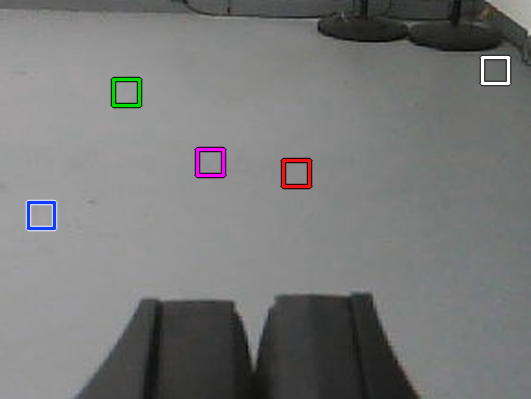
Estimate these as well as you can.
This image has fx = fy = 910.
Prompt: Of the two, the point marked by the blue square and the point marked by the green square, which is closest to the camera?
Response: The point marked by the blue square.

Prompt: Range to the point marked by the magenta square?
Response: About 8.2 ft.

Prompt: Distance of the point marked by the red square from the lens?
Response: About 8.1 ft.

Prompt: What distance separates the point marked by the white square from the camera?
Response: About 11.1 ft.

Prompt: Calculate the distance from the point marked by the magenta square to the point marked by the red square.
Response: About 0.8 ft.

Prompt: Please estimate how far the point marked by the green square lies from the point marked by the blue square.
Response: About 3.1 ft.

